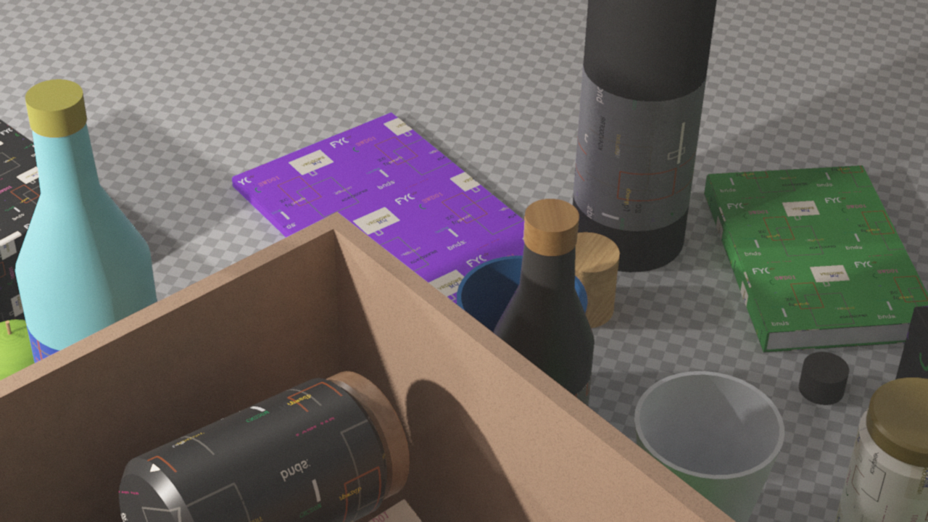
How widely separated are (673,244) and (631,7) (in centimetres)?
21.7

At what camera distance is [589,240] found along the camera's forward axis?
1154mm

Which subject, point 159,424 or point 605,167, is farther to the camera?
point 605,167

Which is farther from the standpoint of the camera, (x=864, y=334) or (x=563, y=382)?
(x=864, y=334)

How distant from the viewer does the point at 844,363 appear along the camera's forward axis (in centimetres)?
110.7

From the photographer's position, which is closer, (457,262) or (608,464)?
(608,464)

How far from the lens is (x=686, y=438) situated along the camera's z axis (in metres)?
1.024

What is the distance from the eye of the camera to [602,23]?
3.580 feet

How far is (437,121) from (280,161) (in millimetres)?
145

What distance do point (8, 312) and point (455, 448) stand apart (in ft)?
1.279

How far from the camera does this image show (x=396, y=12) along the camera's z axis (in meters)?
1.489

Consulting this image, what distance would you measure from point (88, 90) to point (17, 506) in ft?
2.029

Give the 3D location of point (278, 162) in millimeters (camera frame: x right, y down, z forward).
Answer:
(-150, -80, 1293)

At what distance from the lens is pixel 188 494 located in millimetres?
768

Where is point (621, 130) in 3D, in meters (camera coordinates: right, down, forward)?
(0.111, -0.092, 1.130)

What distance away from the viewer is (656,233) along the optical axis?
1189 mm

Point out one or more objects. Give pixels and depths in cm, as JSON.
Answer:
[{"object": "book", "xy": [815, 257], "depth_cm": 119.6}, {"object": "cylinder", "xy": [823, 378], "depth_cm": 109.6}]

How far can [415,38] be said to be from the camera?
57.33 inches
